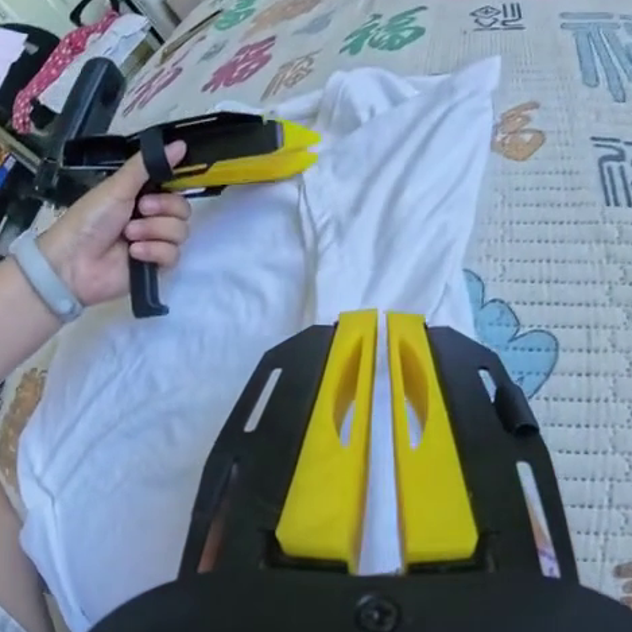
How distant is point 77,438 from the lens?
0.33 meters

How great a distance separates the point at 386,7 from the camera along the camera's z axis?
0.38 meters

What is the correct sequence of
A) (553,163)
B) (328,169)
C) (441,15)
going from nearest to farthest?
(553,163), (328,169), (441,15)

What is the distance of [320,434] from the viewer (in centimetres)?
7.8

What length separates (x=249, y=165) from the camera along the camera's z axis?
0.826ft

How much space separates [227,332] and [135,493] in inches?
5.92

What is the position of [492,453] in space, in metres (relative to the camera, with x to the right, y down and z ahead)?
(0.035, 0.028, 0.068)

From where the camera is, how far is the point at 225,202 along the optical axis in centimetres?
34.1

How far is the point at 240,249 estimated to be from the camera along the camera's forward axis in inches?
12.04

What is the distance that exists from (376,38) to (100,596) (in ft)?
2.02

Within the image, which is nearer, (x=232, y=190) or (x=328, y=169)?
(x=328, y=169)

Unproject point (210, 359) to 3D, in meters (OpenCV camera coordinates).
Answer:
(-0.078, 0.031, 0.275)

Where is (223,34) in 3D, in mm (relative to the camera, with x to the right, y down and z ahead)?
(-203, -540, 622)

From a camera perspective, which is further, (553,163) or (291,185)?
(291,185)

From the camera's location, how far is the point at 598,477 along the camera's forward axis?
0.14m

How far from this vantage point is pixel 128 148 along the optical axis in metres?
0.24

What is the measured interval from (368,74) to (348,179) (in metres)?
0.11

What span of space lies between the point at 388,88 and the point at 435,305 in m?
0.20

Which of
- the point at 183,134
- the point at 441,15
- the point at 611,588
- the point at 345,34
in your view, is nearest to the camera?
the point at 611,588

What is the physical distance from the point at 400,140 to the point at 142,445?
303 mm

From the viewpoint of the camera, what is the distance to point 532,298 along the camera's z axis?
7.19 inches

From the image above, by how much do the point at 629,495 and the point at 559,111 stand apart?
0.26 m
